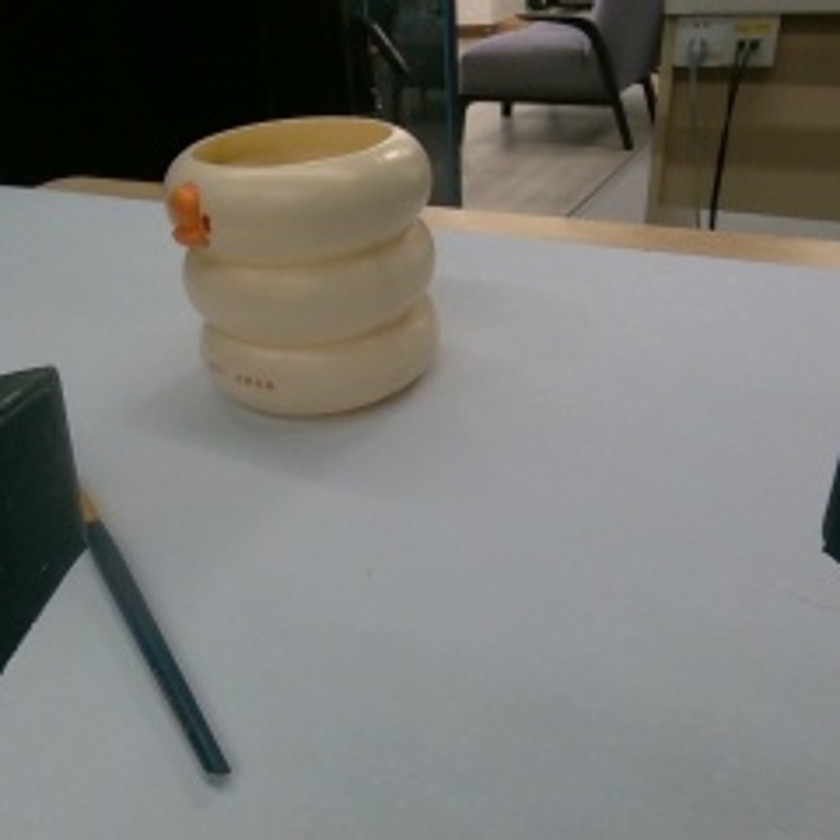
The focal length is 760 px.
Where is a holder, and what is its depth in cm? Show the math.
Position in the image: (306, 264)
Endpoints: (186, 273), (431, 262)
Apparent span = sqrt((431 - 186)^2 + (273 - 262)^2) = 245 px
True span: about 9.3 cm
Distance = focal length * true span / apparent span = 760 * 9.3 / 245 = 28.8 cm
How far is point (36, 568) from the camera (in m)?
0.08
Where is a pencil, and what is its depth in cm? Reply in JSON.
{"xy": [152, 645], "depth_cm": 20.3}
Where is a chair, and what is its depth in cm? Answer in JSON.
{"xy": [565, 61], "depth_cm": 296.8}
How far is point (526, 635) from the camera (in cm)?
20.3
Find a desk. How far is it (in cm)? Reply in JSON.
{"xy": [645, 488], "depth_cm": 24.9}
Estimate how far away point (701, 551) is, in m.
0.22
